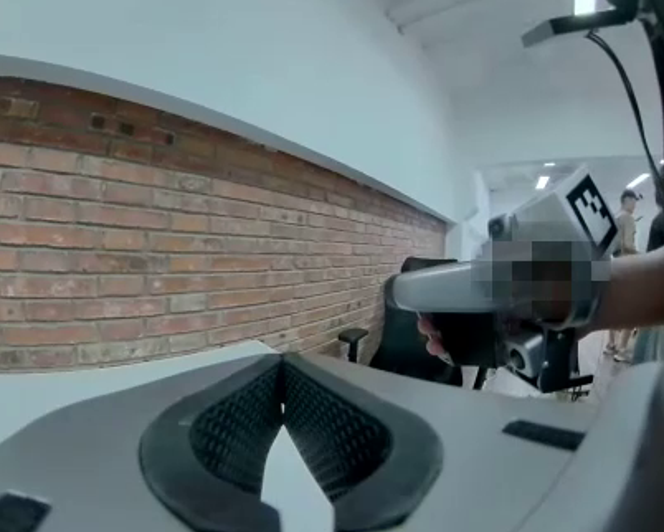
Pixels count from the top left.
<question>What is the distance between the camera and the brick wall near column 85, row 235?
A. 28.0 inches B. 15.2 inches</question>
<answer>B</answer>
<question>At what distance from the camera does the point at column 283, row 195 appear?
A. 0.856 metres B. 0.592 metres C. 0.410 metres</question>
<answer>A</answer>
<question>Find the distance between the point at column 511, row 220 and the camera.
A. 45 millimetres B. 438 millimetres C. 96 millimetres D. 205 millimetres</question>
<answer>D</answer>
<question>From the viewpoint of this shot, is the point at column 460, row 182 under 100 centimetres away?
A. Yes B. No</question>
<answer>B</answer>
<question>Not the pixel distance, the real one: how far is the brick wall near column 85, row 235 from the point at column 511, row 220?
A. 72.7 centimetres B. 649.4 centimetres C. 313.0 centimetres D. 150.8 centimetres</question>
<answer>A</answer>
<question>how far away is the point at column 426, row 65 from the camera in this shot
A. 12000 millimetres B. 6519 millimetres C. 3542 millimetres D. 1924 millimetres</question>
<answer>D</answer>
